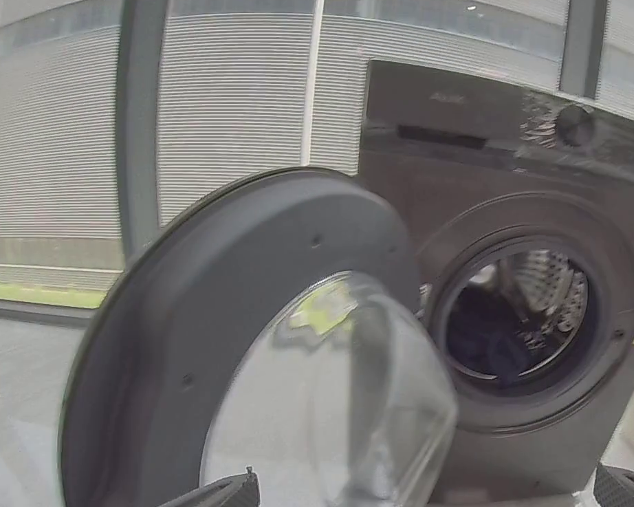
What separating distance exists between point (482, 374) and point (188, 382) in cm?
59.3

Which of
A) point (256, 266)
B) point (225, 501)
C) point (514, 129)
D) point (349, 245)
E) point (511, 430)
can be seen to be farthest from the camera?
point (511, 430)

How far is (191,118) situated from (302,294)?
3.873ft

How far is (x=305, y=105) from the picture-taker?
117.4 cm

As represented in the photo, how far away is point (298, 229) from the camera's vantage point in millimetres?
243

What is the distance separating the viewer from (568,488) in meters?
0.573

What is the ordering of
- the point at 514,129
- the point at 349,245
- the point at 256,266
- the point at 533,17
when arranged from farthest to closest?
the point at 533,17 → the point at 514,129 → the point at 349,245 → the point at 256,266

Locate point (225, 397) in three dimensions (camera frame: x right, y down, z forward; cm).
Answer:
(-5.9, 8.6, 21.2)

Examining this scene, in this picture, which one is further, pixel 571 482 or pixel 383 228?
pixel 571 482

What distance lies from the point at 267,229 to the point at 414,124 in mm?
298

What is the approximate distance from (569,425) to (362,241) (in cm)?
60.0

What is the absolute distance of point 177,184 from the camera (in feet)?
4.290

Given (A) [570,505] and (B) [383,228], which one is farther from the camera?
(A) [570,505]

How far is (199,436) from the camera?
198 mm

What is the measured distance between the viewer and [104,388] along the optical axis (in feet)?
0.557

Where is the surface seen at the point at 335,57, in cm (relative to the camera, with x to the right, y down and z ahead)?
(3.3, -64.0, 111.8)

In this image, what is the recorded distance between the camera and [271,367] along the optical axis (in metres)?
0.237

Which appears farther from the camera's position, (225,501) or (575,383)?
(575,383)

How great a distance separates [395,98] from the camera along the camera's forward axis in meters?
0.433

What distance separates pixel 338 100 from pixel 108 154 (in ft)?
2.813

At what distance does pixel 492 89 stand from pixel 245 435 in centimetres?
47.3

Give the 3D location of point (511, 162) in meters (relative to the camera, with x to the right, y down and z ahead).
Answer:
(0.251, -0.130, 0.426)

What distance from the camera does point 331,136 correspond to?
3.904 feet
